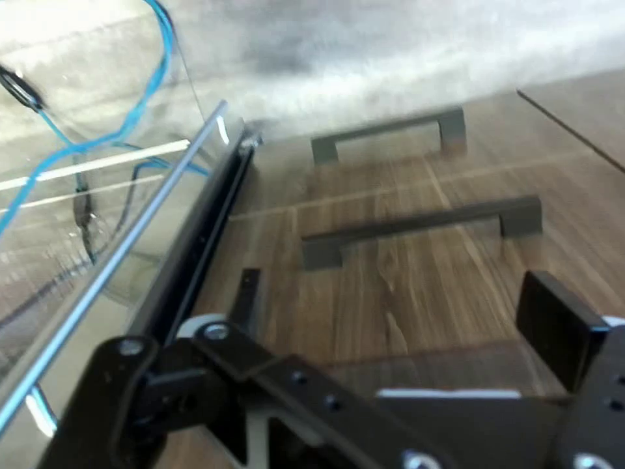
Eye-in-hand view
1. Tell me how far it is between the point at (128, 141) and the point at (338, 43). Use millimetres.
452 millimetres
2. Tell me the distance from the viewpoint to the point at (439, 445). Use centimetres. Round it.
7 centimetres
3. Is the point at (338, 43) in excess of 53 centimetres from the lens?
Yes
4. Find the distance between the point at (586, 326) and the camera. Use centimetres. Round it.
13 centimetres
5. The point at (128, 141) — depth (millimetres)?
946 millimetres
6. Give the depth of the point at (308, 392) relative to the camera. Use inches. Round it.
3 inches
